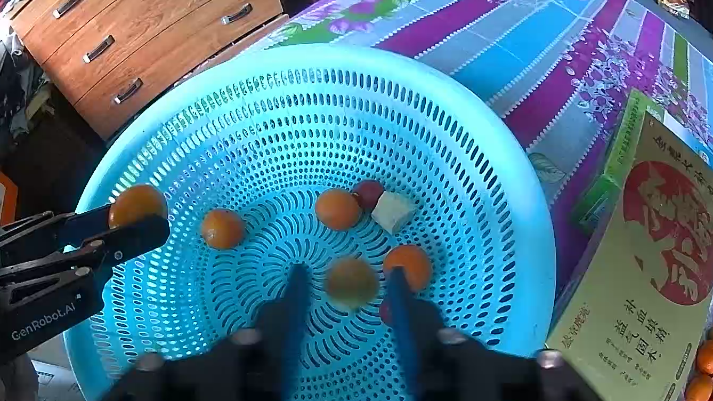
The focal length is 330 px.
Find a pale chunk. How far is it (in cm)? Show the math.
Position in the image: (392, 211)
Edges: (381, 227), (405, 194)
Size in pixels = √((405 - 381)² + (227 - 194)²) = 41 px
Actual size ≈ 3.4 cm
Distance = focal length × actual size / size in pixels = 330 × 3.4 / 41 = 27.4 cm
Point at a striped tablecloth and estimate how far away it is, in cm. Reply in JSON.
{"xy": [536, 13], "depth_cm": 44.6}
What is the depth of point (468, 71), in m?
0.387
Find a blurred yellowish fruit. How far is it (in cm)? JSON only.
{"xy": [350, 282], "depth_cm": 20.8}
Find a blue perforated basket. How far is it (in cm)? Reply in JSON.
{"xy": [483, 157], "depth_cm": 21.8}
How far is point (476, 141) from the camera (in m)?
0.217
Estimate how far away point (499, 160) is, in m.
0.200
